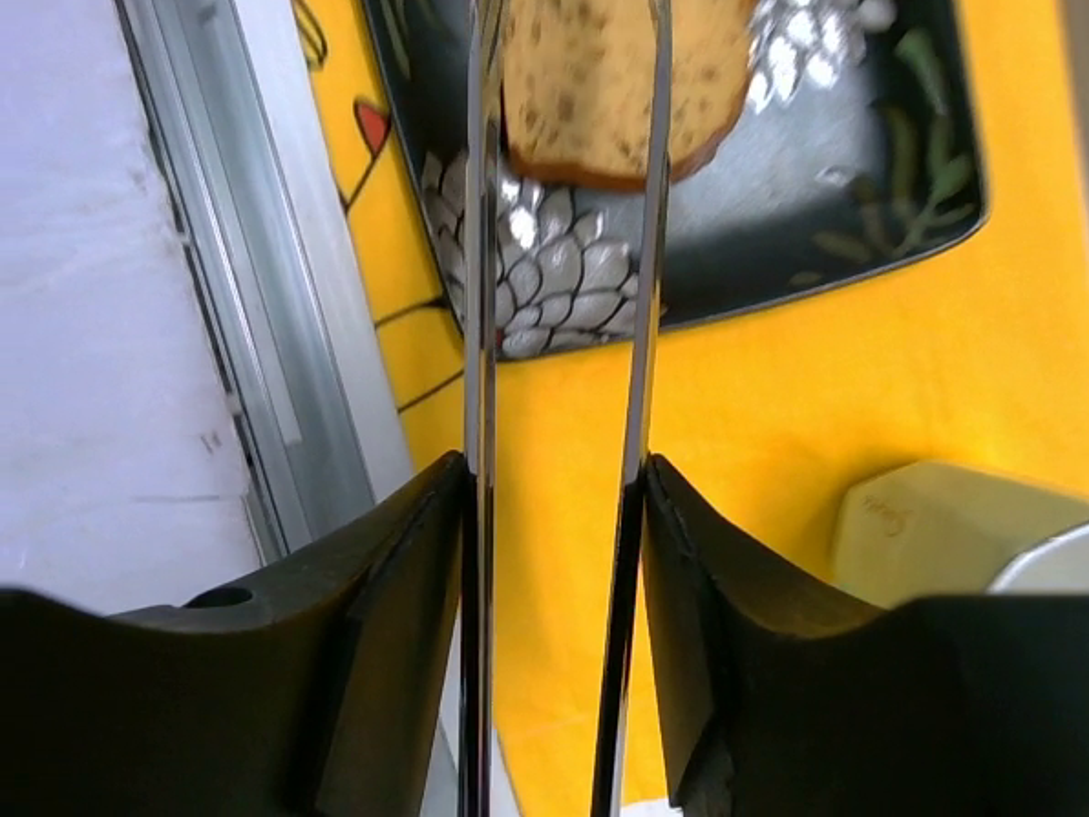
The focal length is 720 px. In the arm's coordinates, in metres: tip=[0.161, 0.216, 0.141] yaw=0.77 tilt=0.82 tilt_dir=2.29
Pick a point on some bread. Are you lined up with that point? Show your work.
Bread: pixel (602, 66)
Going straight down, the gripper lands at: (552, 408)
Error right in the image ~ 0.015 m
Error up in the image ~ 0.116 m
Image right, in the arm's axes = (cos(yaw), sin(yaw)) = (cos(0.77), sin(0.77)) = (0.718, 0.696)
Image up, in the arm's axes = (-sin(yaw), cos(yaw)) = (-0.696, 0.718)
Move = error right * image right + error up * image up = 0.015 * (0.718, 0.696) + 0.116 * (-0.696, 0.718) = (-0.070, 0.094) m
Goal = tip + move = (0.161, 0.216) + (-0.070, 0.094) = (0.091, 0.310) m
Distance to move = sqrt((-0.070)**2 + 0.094**2) = 0.117 m
Lined up (within 0.02 m)? 0.117 >= 0.02, so no
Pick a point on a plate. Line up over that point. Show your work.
Plate: pixel (857, 178)
Going straight down, the gripper lands at: (552, 408)
Error right in the image ~ 0.108 m
Error up in the image ~ 0.084 m
Image right, in the arm's axes = (cos(yaw), sin(yaw)) = (cos(0.77), sin(0.77)) = (0.718, 0.696)
Image up, in the arm's axes = (-sin(yaw), cos(yaw)) = (-0.696, 0.718)
Move = error right * image right + error up * image up = 0.108 * (0.718, 0.696) + 0.084 * (-0.696, 0.718) = (0.019, 0.135) m
Goal = tip + move = (0.161, 0.216) + (0.019, 0.135) = (0.180, 0.351) m
Distance to move = sqrt(0.019**2 + 0.135**2) = 0.136 m
Lined up already (within 0.02 m)? 0.136 >= 0.02, so no
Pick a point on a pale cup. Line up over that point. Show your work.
Pale cup: pixel (951, 516)
Going straight down, the gripper lands at: (552, 408)
Error right in the image ~ 0.117 m
Error up in the image ~ -0.024 m
Image right, in the arm's axes = (cos(yaw), sin(yaw)) = (cos(0.77), sin(0.77)) = (0.718, 0.696)
Image up, in the arm's axes = (-sin(yaw), cos(yaw)) = (-0.696, 0.718)
Move = error right * image right + error up * image up = 0.117 * (0.718, 0.696) + (-0.024) * (-0.696, 0.718) = (0.101, 0.064) m
Goal = tip + move = (0.161, 0.216) + (0.101, 0.064) = (0.262, 0.280) m
Distance to move = sqrt(0.101**2 + 0.064**2) = 0.120 m
Lined up already (within 0.02 m)? 0.120 >= 0.02, so no
